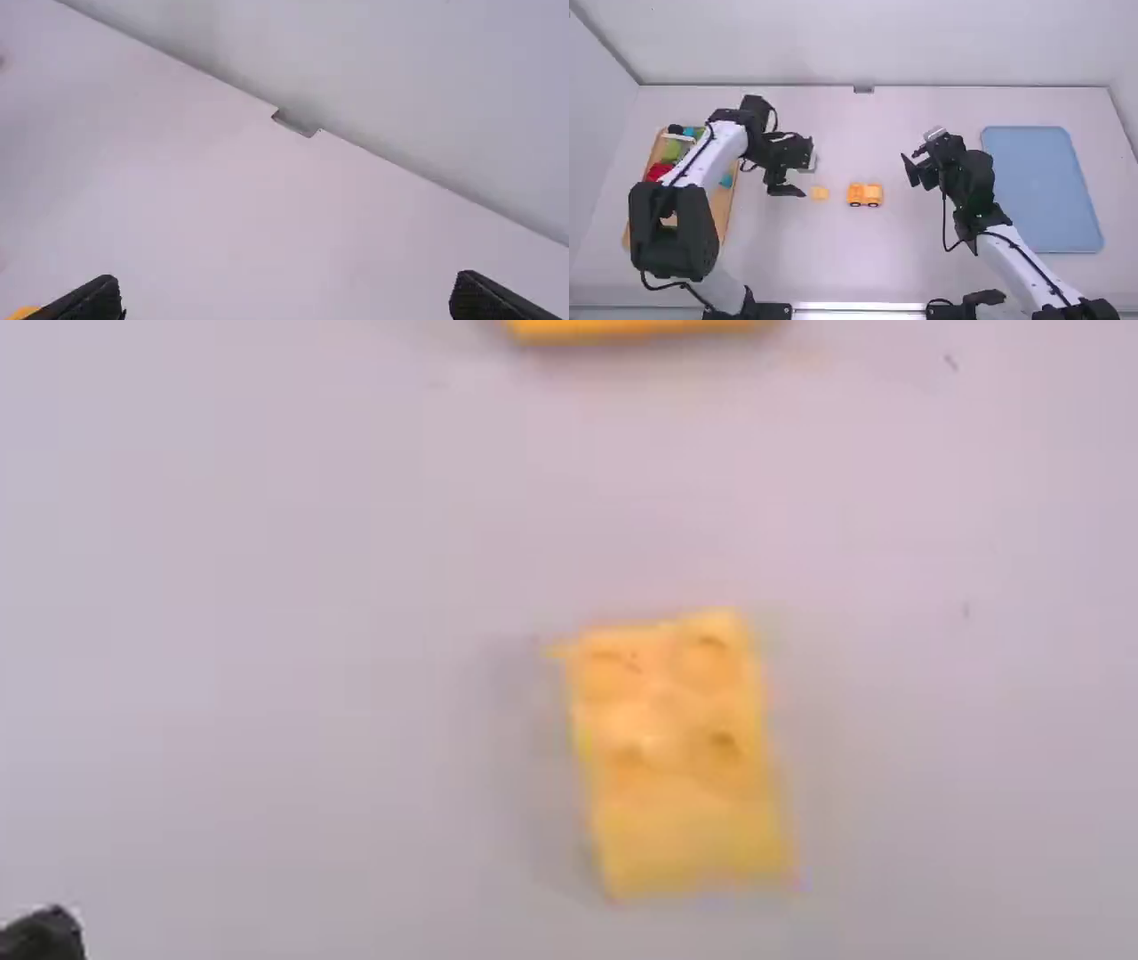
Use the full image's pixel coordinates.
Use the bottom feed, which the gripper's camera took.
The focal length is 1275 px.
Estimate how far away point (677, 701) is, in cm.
21.3
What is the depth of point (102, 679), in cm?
23.9
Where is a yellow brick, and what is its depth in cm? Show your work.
Pixel: (677, 757)
Edges: (652, 620), (699, 889)
Size in the image = sqrt((699 - 652)^2 + (889 - 620)^2) = 273 px
Actual size: about 4.6 cm
Depth = focal length * actual size / size in the image = 1275 * 4.6 / 273 = 21.5 cm
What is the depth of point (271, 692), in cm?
23.8
